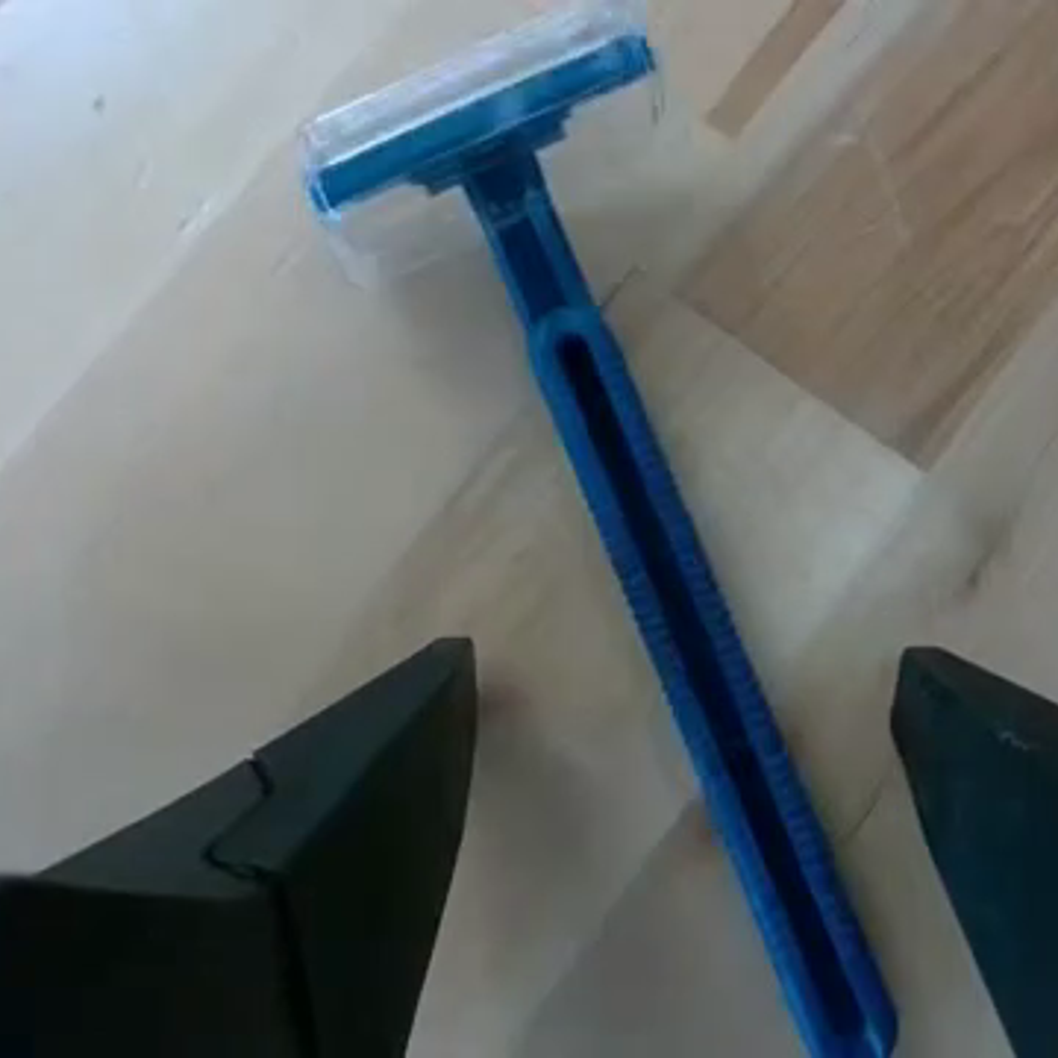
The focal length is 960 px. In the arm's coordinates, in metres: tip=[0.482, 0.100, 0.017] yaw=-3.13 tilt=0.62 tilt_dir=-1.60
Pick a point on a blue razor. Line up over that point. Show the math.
Blue razor: at (630, 559)
Going straight down, the gripper lands at: (693, 702)
Offset right in the picture ≈ -0.008 m
Offset up in the picture ≈ 0.015 m
Picture right, in the arm's axes = (cos(yaw), sin(yaw)) = (cos(-3.13), sin(-3.13)) = (-1.000, -0.012)
Picture up, in the arm's axes = (-sin(yaw), cos(yaw)) = (0.012, -1.000)
Move = offset right · picture right + offset up · picture up = -0.008 · (-1.000, -0.012) + 0.015 · (0.012, -1.000) = (0.008, -0.015) m
Goal = tip + move = (0.482, 0.100) + (0.008, -0.015) = (0.490, 0.085) m
Length of the move = √(0.008² + (-0.015)²) = 0.017 m
Already lined up (within 0.02 m)? 0.017 < 0.02, so yes
